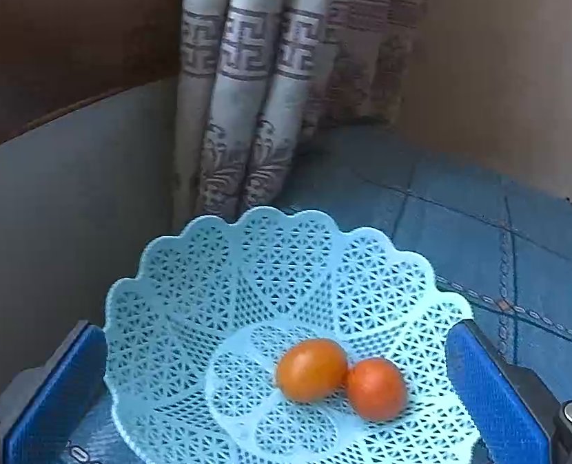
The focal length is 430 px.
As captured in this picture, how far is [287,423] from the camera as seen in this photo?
22.7 centimetres

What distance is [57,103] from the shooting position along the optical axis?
241mm

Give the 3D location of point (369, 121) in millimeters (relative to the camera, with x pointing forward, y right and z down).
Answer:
(612, 125, -164)

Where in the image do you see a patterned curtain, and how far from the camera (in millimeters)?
(278, 32), 268 millimeters

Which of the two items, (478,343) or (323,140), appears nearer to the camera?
(478,343)

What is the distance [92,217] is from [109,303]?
127 millimetres

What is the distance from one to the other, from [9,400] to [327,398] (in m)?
0.20

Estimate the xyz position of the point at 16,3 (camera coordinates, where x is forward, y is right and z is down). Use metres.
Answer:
(0.179, -0.152, -0.127)

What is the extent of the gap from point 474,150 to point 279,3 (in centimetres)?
103.8

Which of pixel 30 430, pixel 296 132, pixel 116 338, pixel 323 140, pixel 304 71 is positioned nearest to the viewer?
pixel 30 430

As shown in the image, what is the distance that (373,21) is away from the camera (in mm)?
551

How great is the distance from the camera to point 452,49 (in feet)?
3.33

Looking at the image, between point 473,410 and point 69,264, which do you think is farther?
point 69,264

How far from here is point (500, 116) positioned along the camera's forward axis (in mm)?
1050

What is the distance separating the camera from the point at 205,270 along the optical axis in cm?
27.7

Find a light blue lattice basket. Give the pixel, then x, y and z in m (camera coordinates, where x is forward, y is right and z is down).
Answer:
[209, 307], at (0.273, -0.050, 0.050)

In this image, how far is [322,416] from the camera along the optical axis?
234 mm

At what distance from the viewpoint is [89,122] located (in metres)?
0.27

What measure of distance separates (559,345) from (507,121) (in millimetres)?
932
